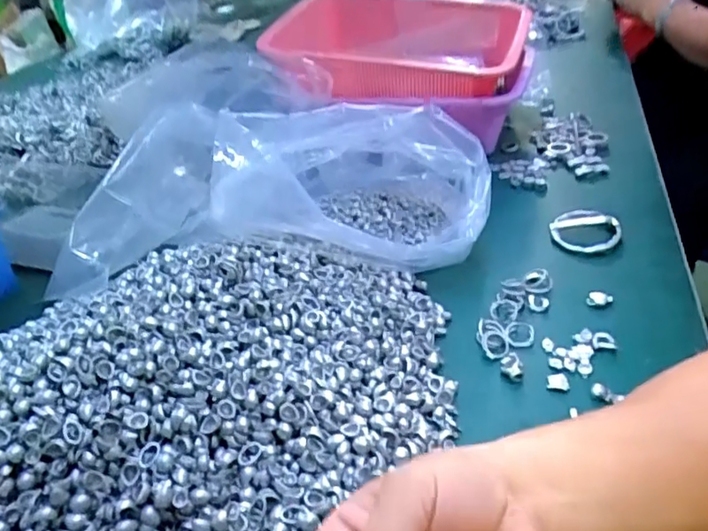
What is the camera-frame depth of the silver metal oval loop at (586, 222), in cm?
52.9
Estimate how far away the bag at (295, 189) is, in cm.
53.1
